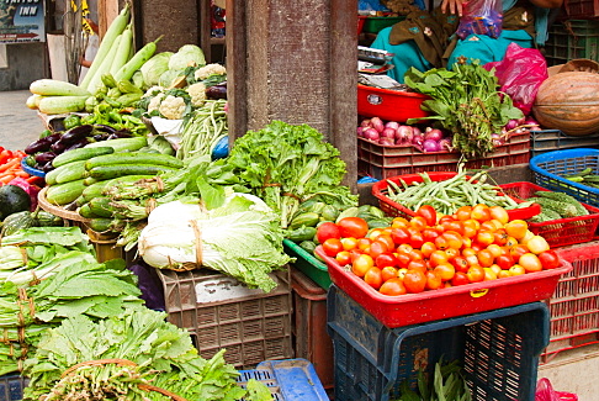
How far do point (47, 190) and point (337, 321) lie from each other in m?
2.03

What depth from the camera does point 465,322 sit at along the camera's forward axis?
2.72 m

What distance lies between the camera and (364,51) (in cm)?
512

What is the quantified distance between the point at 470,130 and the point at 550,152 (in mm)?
610

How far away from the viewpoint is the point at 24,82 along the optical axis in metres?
13.6

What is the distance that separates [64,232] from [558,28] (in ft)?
15.1

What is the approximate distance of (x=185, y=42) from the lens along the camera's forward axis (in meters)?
6.59

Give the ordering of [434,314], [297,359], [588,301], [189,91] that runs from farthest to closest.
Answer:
[189,91]
[588,301]
[297,359]
[434,314]

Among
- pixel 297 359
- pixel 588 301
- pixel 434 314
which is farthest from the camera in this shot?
pixel 588 301

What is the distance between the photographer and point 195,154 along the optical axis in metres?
4.28

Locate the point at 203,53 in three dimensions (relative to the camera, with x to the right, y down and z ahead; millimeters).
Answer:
(-807, -1240, 6541)

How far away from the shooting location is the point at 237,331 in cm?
312

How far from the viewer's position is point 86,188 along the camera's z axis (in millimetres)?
3943

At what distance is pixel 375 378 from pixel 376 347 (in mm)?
153

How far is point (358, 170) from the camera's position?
4415 millimetres

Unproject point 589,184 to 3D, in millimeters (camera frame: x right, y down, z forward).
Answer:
(1455, -89, 4050)

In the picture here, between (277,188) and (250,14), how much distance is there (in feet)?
3.10

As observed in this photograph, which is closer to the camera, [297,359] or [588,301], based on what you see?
[297,359]

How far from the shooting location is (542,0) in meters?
5.20

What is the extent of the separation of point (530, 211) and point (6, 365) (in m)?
2.19

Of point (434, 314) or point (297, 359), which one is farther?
point (297, 359)

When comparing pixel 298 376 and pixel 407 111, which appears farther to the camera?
pixel 407 111

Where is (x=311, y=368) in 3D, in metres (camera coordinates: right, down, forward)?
(0.04, 0.64, 3.12)
